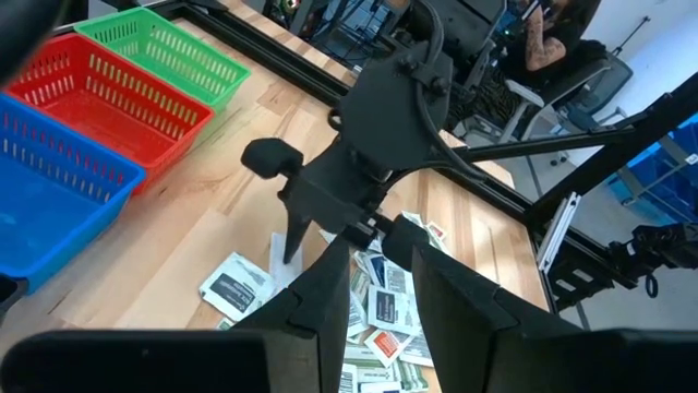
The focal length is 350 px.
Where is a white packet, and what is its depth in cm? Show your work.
Location: (238, 288)
Endpoints: (221, 312), (254, 264)
Size in the image = √((254 − 221)² + (312 − 264)²) = 58 px
Actual size ≈ 5.3 cm
Distance = focal length × actual size ÷ size in the image = 350 × 5.3 ÷ 58 = 32.0 cm
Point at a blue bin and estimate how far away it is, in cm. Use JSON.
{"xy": [69, 181], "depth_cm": 29.4}
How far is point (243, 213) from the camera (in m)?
0.38
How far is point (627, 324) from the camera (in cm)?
239.8
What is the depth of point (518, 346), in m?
0.05
